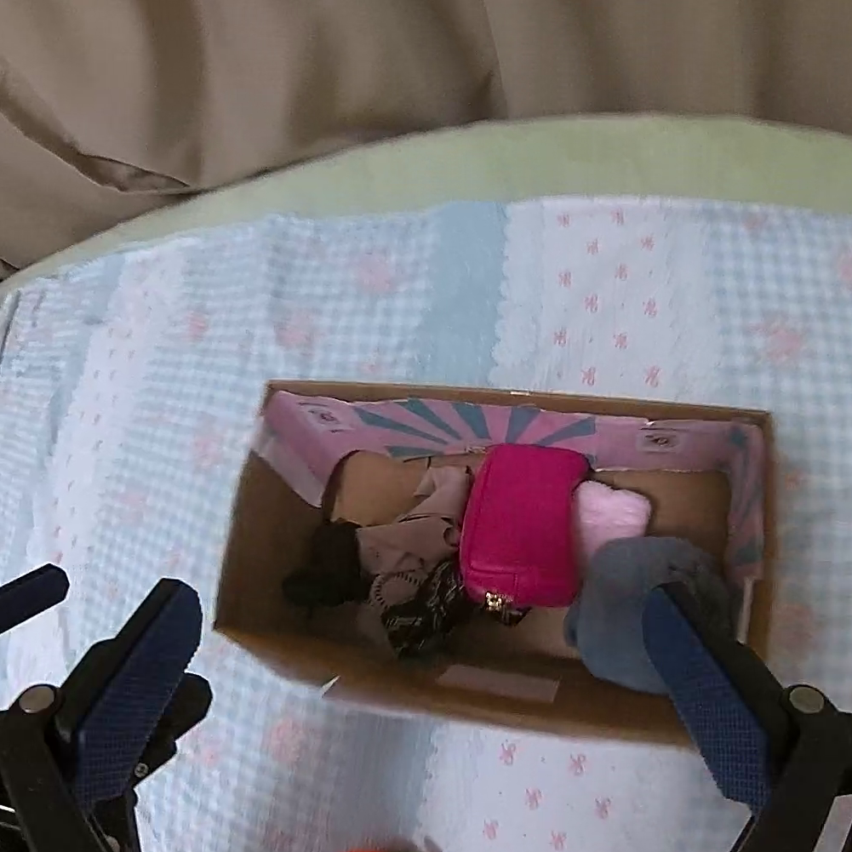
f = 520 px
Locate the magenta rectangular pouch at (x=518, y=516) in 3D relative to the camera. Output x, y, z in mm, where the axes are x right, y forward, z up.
58, 298, -44

